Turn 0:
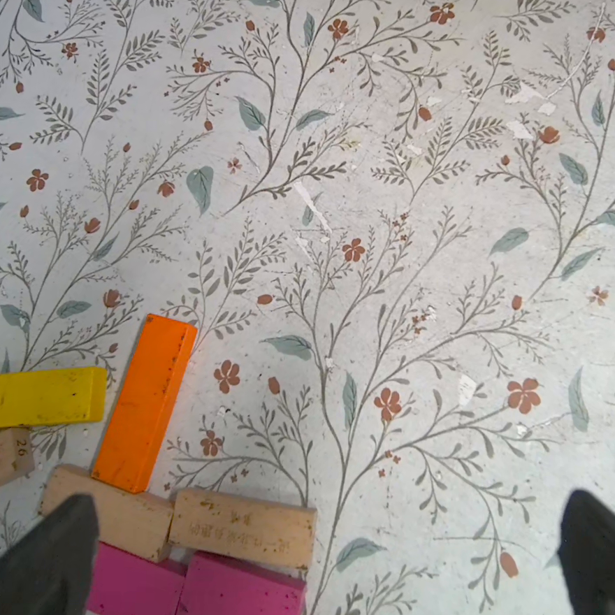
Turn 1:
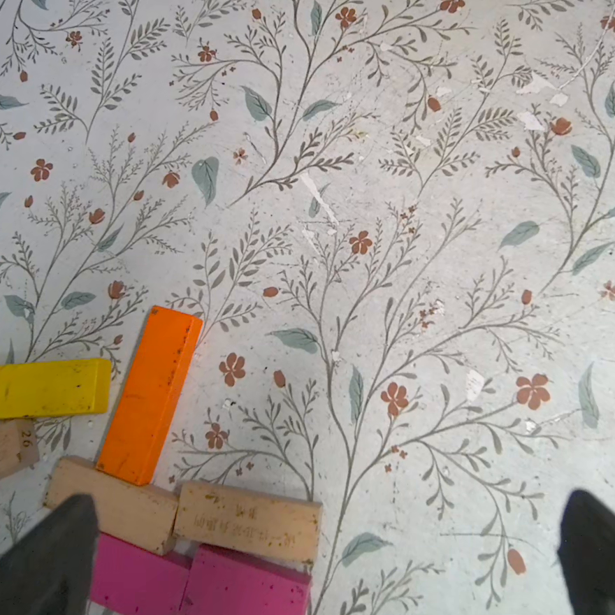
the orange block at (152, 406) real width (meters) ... 0.033
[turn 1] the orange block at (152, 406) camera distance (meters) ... 0.263
